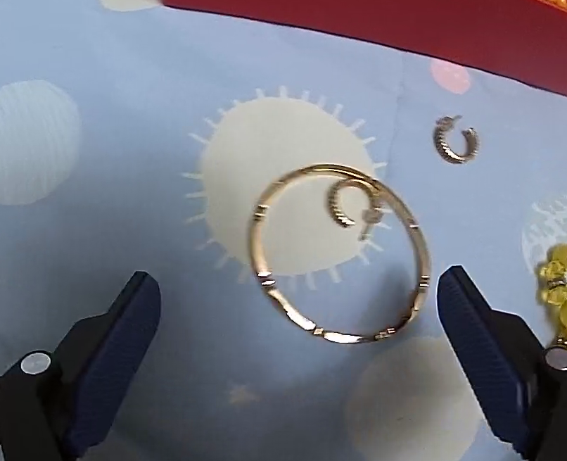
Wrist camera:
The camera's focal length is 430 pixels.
Would the red box at pixel <365, 8> be more than 300 mm from the camera in this shot? Write 1 for yes and 0 for no.
Answer: 0
Between the red box at pixel <365, 8> and point <283, 428>, how far is it?
Answer: 143 mm.
Check whether point <530, 255> lies at a greater depth than point <126, 447>. Write 1 for yes and 0 for no.
Answer: 1
Point <148, 67> from point <232, 212>, distance?
Answer: 61 mm.
Between point <118, 323> and point <511, 302>, what's closest to the camera?
Answer: Point <118, 323>.
depth from camera for point <232, 212>
Answer: 135 mm.
From where this photo was taken, how far away is point <148, 67>?
Answer: 141 mm.
